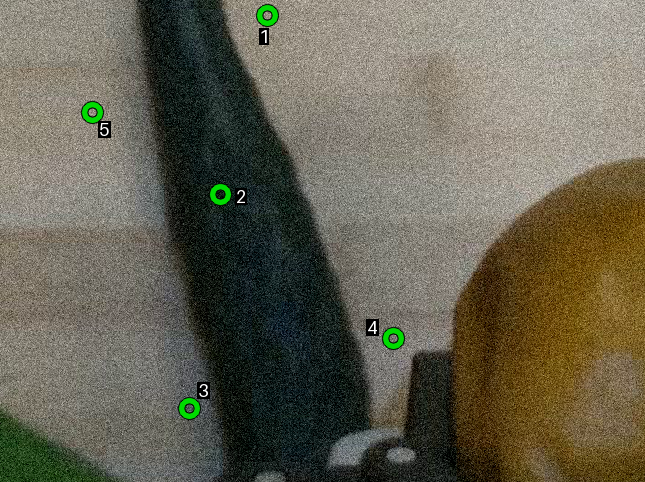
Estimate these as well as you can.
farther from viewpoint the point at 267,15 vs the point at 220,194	the point at 267,15
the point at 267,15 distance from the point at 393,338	0.097 m
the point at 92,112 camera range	0.300 m
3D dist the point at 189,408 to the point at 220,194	0.055 m
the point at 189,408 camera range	0.275 m
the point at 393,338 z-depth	0.275 m
